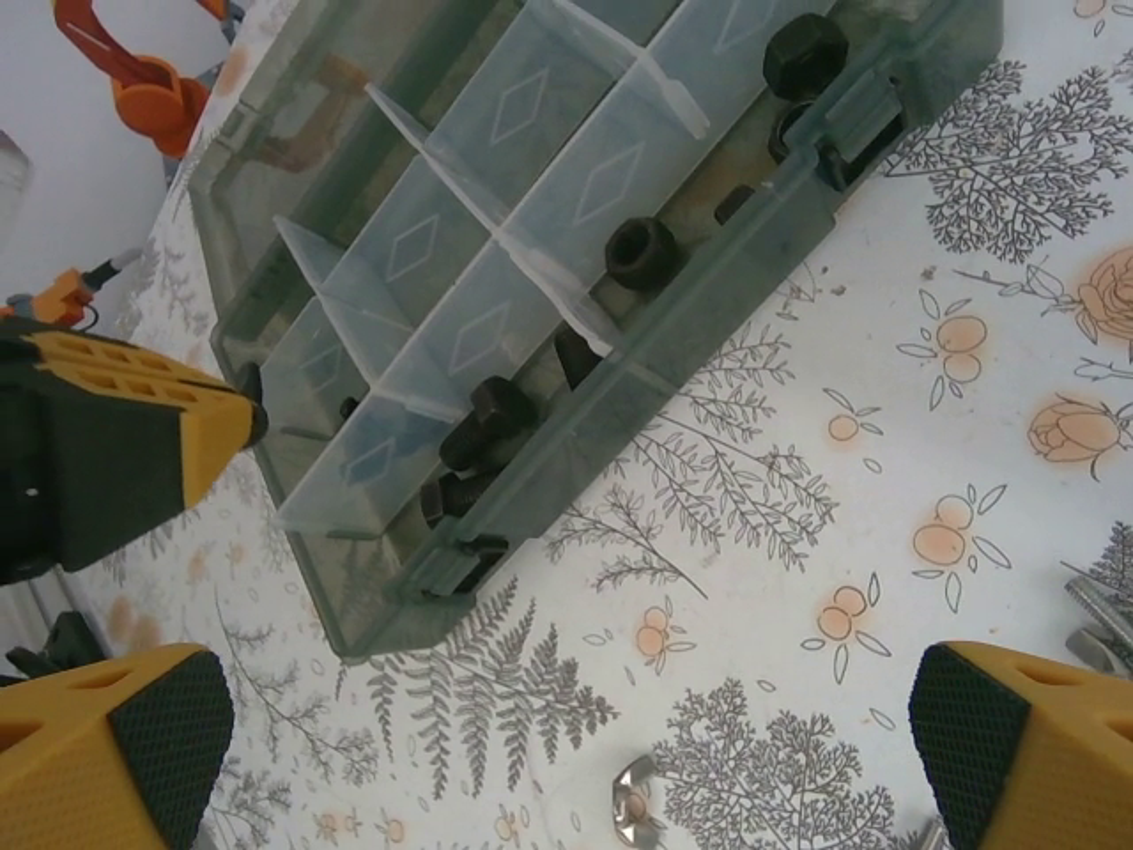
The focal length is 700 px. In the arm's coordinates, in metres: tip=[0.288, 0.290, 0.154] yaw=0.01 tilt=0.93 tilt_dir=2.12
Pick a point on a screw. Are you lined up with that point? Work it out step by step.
Screw: at (505, 411)
Where the gripper would land if lowered vertically: (842, 653)
Gap right in the image ≈ -0.106 m
Gap up in the image ≈ 0.087 m
Image right, in the arm's axes = (cos(yaw), sin(yaw)) = (cos(0.01), sin(0.01)) = (1.000, 0.010)
Image up, in the arm's axes = (-sin(yaw), cos(yaw)) = (-0.010, 1.000)
Move = gap right × image right + gap up × image up = -0.106 × (1.000, 0.010) + 0.087 × (-0.010, 1.000) = (-0.107, 0.086) m
Target = tip + move = (0.288, 0.290) + (-0.107, 0.086) = (0.181, 0.376) m
Distance to move = √((-0.107)² + 0.086²) = 0.137 m
Lined up (within 0.02 m)? 0.137 ≥ 0.02, so no
